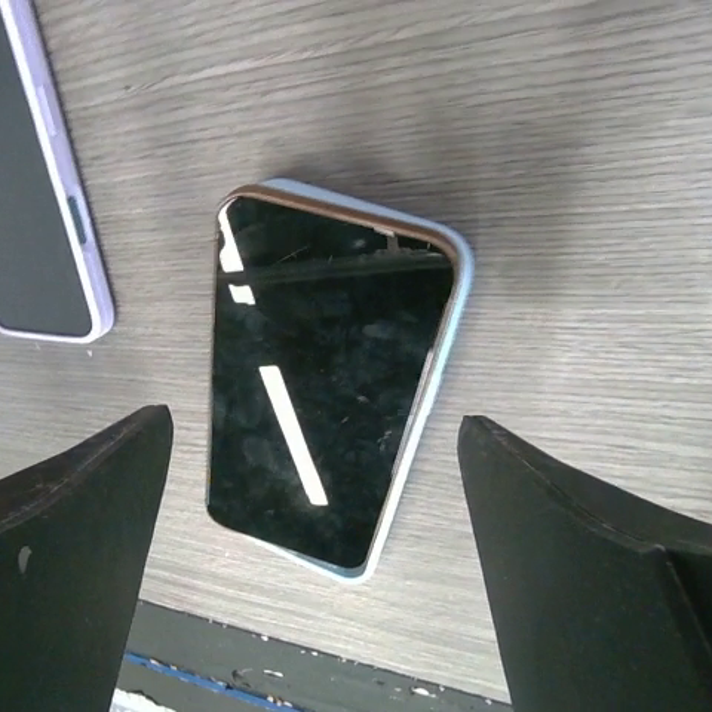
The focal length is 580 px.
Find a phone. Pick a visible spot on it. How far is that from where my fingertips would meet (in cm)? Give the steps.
Where the fingertips would meet: at (311, 425), depth ≈ 14.9 cm
Phone: at (341, 289), depth ≈ 18.2 cm
Ahead = object depth - fingertip depth = 18.2 - 14.9 = 3.3 cm
Right of the fingertips ≈ 0.9 cm
Down from the fingertips ≈ -3.8 cm
Total distance = sqrt(ahead^2 + right^2 + down^2) = sqrt(3.3^2 + 0.9^2 + (-3.8)^2) = 5.1 cm
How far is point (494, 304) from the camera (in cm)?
18.8
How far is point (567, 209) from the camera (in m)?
0.17
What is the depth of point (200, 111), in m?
0.20
